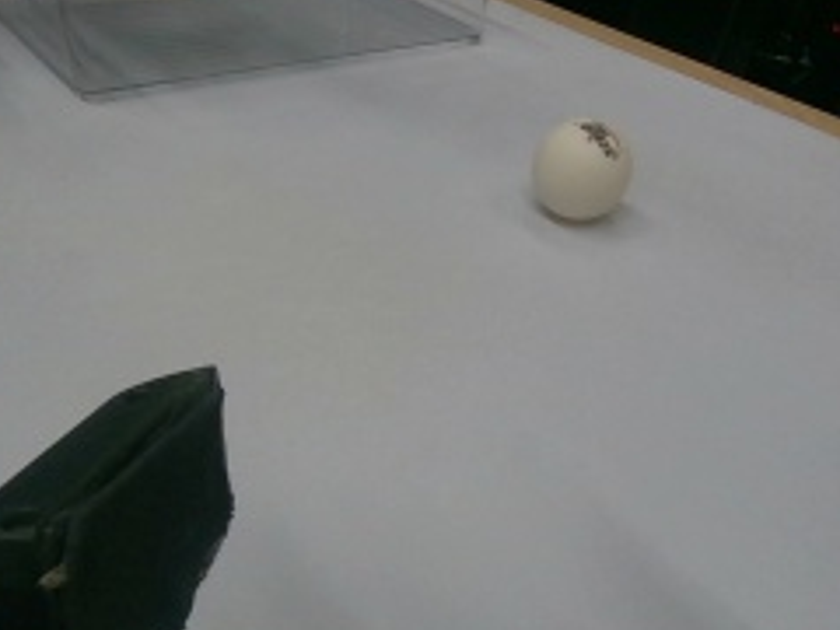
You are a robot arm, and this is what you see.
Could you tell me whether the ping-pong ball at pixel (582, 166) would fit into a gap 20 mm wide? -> No.
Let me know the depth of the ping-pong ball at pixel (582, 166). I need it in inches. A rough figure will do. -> Approx. 11 in.
